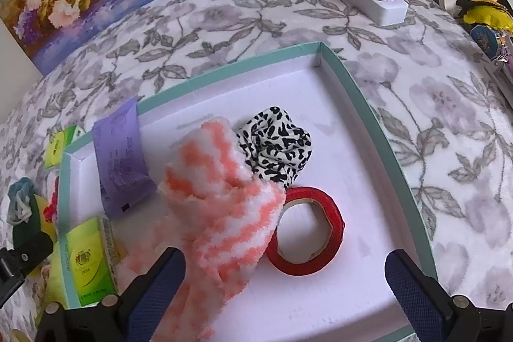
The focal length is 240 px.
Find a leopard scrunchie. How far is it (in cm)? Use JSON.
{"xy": [278, 146], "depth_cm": 15.6}
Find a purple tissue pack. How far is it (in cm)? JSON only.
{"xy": [121, 158], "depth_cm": 16.3}
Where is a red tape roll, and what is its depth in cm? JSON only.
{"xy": [310, 232], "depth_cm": 16.4}
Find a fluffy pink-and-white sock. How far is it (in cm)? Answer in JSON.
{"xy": [220, 223], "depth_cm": 10.5}
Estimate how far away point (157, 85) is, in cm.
22.7
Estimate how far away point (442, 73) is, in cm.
20.3
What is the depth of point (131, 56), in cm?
25.5
